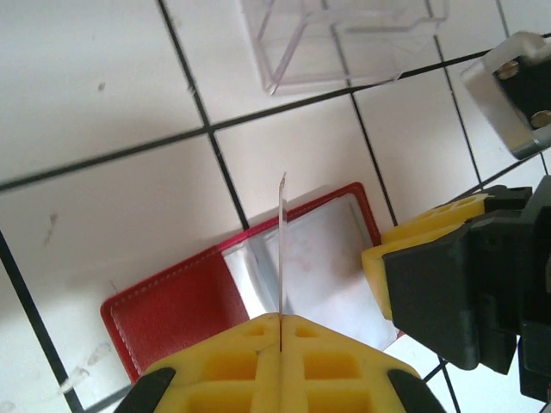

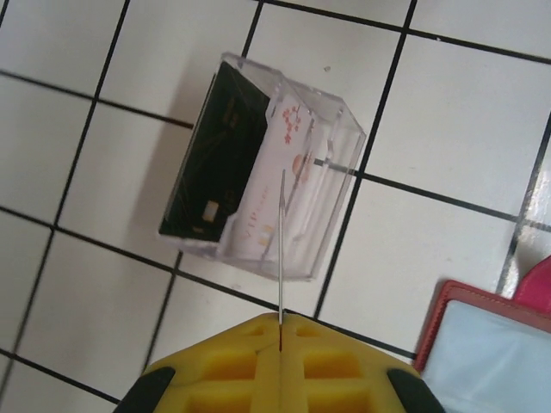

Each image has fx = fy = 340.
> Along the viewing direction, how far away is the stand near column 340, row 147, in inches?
8.7
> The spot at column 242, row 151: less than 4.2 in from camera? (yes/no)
no
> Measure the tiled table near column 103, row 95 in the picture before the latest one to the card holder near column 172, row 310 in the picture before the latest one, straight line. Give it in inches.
4.1
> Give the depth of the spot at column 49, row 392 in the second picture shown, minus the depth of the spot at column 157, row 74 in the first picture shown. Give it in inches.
3.0
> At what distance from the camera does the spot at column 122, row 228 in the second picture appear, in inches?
9.5
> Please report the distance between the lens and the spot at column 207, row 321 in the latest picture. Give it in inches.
9.0
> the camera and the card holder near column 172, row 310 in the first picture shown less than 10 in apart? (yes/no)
yes
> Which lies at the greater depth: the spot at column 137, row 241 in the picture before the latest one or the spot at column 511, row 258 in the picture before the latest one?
spot at column 137, row 241 in the picture before the latest one
